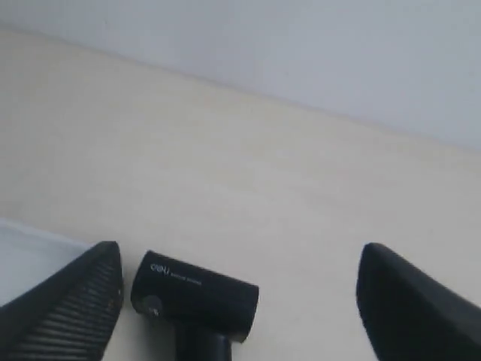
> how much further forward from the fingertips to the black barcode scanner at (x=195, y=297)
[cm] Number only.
11.8
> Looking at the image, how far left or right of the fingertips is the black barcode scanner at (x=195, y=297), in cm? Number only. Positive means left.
3.0
